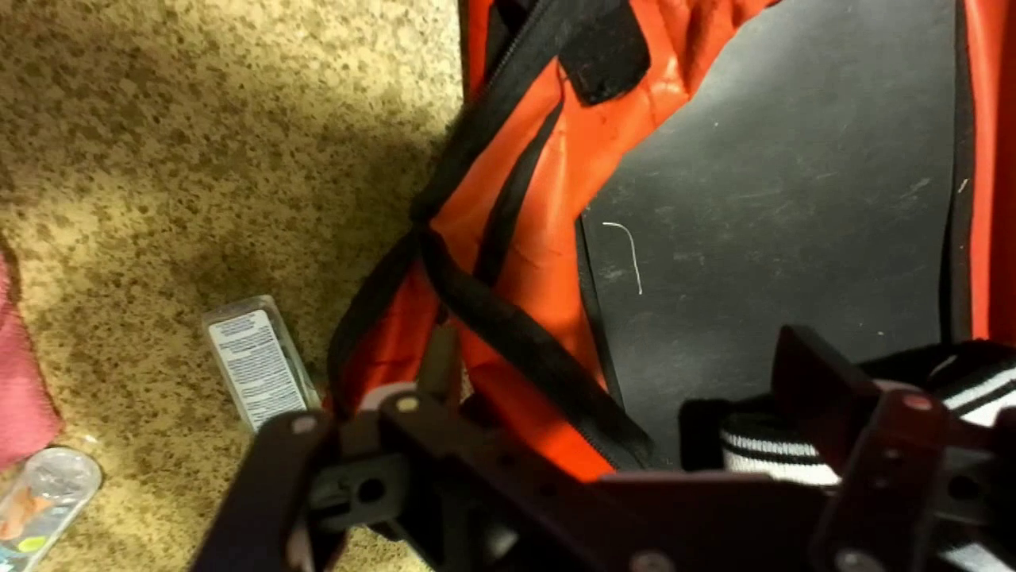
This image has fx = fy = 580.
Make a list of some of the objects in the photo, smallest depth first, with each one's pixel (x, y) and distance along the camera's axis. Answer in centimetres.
orange bag: [558, 91], 23.1 cm
clear plastic bottle: [264, 373], 29.6 cm
pink cloth: [28, 420], 29.6 cm
clear plastic bottle: [54, 485], 29.7 cm

